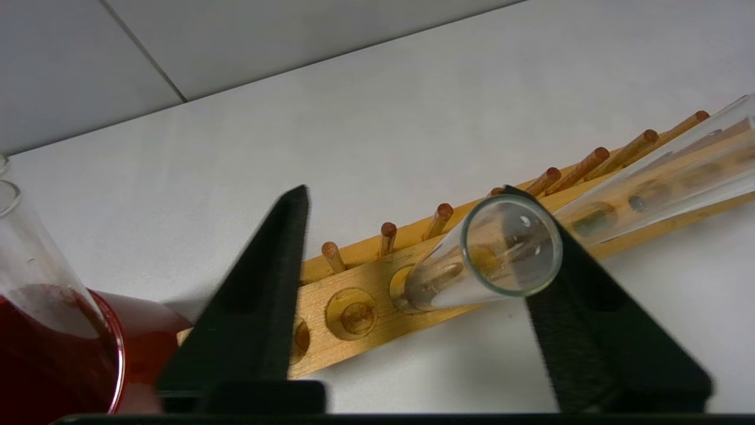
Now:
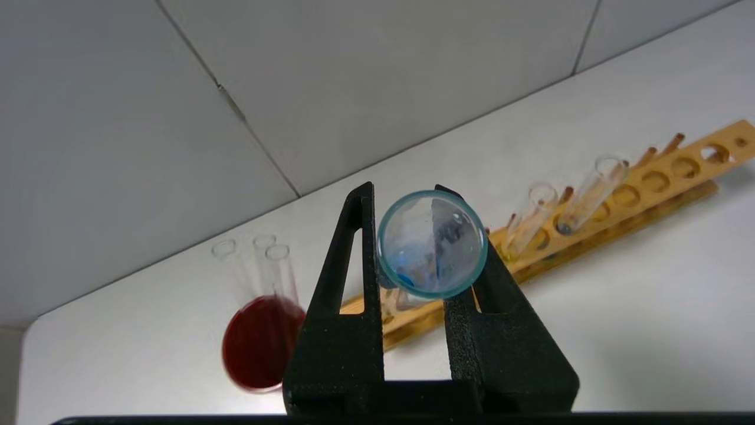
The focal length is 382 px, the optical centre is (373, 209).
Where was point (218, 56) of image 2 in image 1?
out of view
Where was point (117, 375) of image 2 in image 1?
out of view
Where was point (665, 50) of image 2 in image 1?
out of view
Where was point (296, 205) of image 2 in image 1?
[178, 113]
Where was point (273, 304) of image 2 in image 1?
[68, 295]
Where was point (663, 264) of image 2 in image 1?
[738, 271]
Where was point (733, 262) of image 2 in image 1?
out of view
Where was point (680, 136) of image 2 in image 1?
out of view
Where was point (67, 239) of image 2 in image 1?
out of view
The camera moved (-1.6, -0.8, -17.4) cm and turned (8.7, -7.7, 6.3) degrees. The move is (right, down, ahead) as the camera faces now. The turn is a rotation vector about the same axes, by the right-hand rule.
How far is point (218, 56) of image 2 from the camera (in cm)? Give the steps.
Match in image 1: out of view, so can't triangulate
Estimated depth ~ 30.6 cm
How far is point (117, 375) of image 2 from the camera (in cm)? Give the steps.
Match in image 1: out of view, so can't triangulate
Estimated depth ~ 44.1 cm
